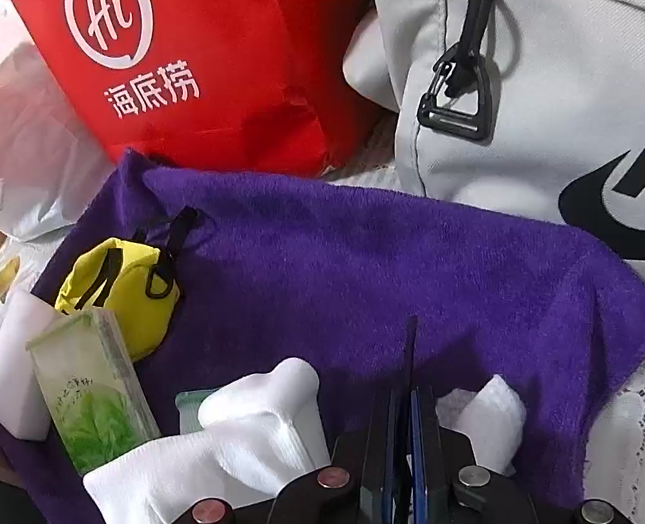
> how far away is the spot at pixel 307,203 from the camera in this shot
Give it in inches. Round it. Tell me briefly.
Along the camera's viewing axis, the spot at pixel 307,203 is 8 in out.
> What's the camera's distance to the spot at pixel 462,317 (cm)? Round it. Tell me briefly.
In this image, the depth of the spot at pixel 462,317 is roughly 16 cm.
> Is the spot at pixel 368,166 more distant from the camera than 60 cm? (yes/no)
No
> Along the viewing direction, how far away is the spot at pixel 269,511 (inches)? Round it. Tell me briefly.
In this image, the depth of the spot at pixel 269,511 is roughly 3 in.
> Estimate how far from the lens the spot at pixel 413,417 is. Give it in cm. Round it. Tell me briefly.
Along the camera's viewing axis, the spot at pixel 413,417 is 10 cm out.
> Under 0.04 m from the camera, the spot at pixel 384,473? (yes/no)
No
